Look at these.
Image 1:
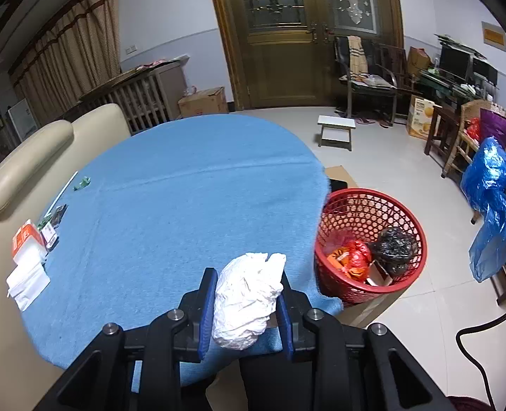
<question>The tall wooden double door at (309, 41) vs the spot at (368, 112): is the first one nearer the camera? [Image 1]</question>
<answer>yep</answer>
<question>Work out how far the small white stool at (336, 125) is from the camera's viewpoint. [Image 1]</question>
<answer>1.47 m</answer>
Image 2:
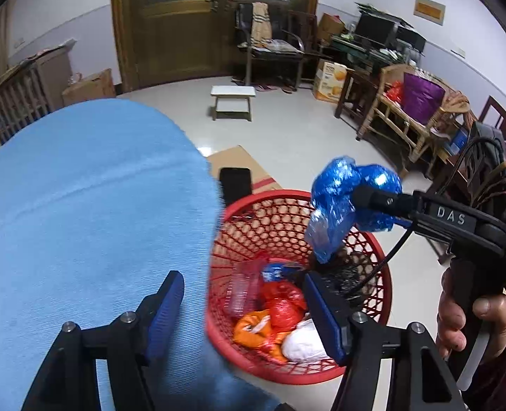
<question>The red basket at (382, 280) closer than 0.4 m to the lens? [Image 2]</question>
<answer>yep</answer>
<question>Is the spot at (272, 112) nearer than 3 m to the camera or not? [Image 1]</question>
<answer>yep</answer>
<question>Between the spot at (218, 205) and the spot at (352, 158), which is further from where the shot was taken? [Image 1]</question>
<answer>the spot at (352, 158)</answer>
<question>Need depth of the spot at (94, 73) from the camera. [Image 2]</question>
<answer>1.47 m</answer>
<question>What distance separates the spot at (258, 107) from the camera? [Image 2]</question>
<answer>1.62 m</answer>
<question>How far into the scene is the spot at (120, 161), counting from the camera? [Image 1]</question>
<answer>0.59 m</answer>
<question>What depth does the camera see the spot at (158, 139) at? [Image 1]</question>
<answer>0.66 m</answer>
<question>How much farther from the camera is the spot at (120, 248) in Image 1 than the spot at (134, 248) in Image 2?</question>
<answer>0.15 m</answer>
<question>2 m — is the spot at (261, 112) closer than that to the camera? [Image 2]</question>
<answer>yep</answer>
